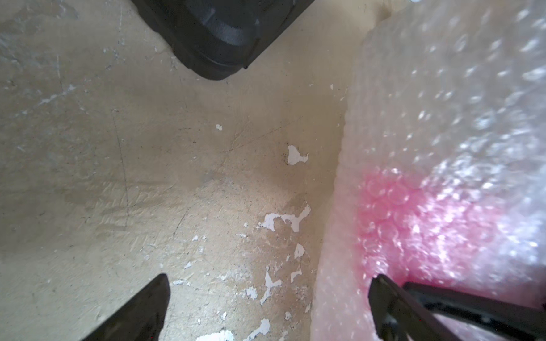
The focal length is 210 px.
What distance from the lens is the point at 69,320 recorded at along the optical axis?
130mm

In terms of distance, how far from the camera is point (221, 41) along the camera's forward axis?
0.447 feet

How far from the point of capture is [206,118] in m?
0.186

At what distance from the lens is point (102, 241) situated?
14.2cm

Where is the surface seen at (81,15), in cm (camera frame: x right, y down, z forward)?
(-13.6, -10.3, 14.5)

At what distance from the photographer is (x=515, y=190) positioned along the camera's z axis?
0.086 m

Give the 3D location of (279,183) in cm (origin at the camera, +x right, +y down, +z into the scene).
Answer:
(0.7, 1.3, 22.2)

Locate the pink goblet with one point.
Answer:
[409,217]

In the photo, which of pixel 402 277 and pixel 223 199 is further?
pixel 223 199

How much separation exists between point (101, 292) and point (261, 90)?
0.203 metres

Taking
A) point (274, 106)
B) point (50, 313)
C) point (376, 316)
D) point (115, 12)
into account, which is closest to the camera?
point (376, 316)

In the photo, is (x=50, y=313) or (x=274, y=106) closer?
(x=50, y=313)

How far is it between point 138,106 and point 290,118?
0.477 feet

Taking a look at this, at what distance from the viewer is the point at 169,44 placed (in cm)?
16.6

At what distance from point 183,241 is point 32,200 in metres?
0.093

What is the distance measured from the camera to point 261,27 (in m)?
0.146

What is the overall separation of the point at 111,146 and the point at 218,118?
84mm

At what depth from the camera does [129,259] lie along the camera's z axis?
5.86 inches
